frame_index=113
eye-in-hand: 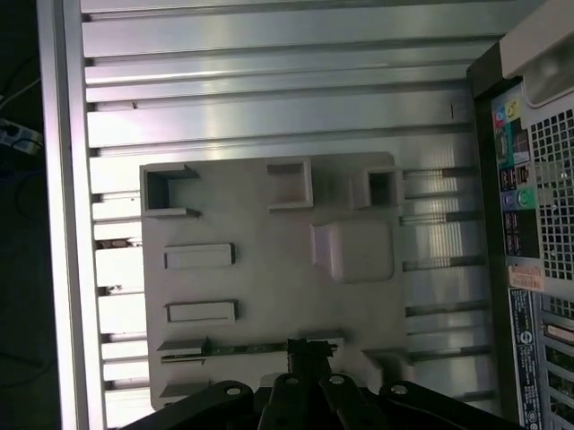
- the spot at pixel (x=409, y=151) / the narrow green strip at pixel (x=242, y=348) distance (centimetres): 22.1
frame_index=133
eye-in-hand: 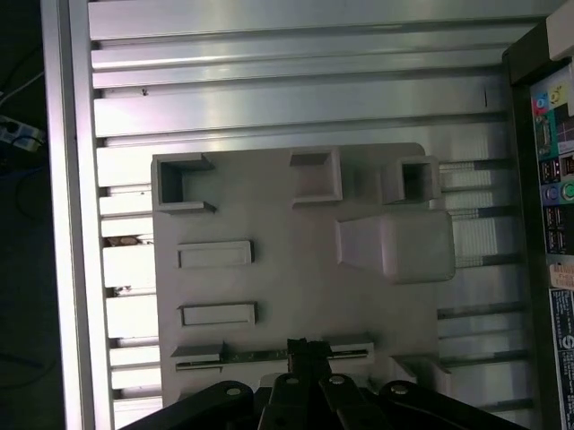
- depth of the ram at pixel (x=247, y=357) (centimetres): 26.6
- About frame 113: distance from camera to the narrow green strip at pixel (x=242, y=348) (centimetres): 29.2
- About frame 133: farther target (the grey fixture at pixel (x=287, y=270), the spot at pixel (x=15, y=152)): spot at pixel (x=15, y=152)
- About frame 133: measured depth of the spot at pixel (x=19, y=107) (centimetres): 108.2
